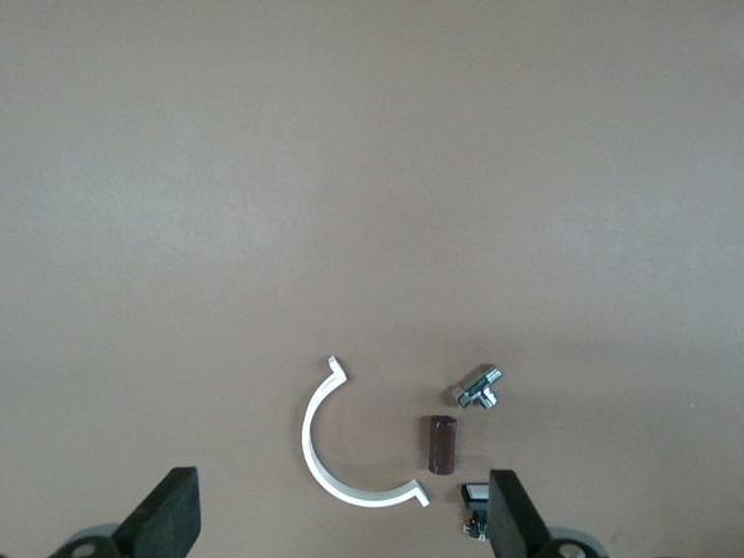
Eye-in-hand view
How far in front of the end effector tip, along its axis, is the dark cylinder at (x=442, y=425), in centimetres?
Around 38.0 cm.
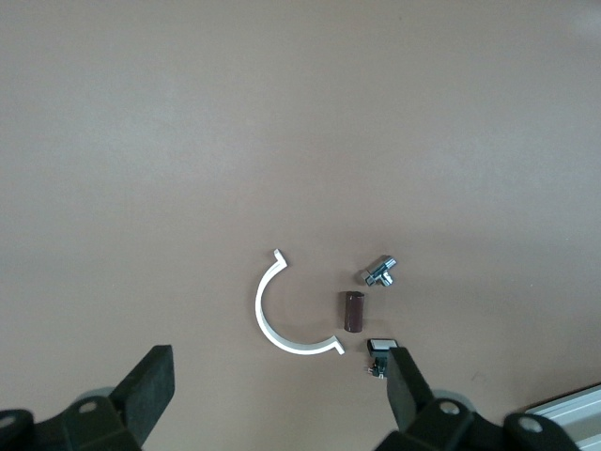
How far in front of the end effector tip, along its axis, is the dark cylinder at (x=353, y=314), in centimetres?
Around 40.9 cm.
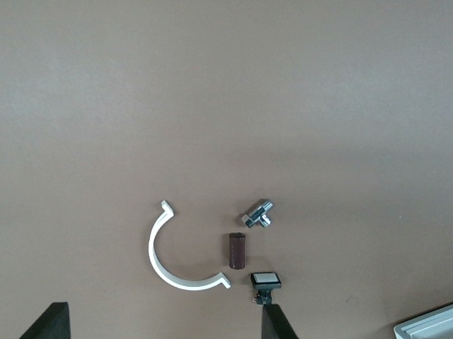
How far in front of the end effector tip, along its axis, is the dark cylinder at (x=237, y=239), in centimetres?
Around 41.1 cm.
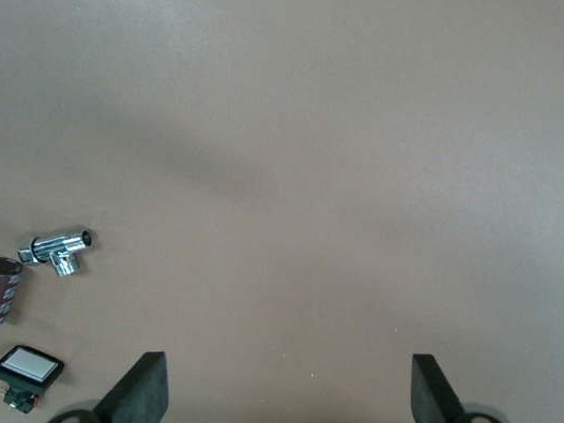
How far in front of the end effector tip, along its axis, is the dark cylinder at (x=1, y=273), in centimetres?
Around 20.6 cm.
